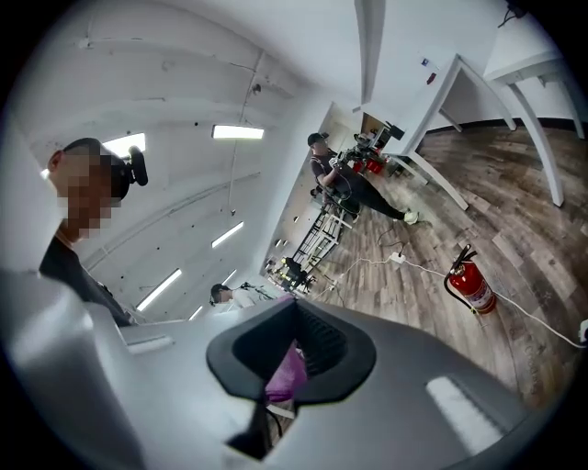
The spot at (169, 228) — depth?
Approximately 2.361 m.
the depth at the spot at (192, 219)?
Approximately 2.925 m.
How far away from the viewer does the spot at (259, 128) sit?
Approximately 2.165 m.
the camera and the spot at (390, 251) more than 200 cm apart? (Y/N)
N.
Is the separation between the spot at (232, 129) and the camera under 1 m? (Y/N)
N.
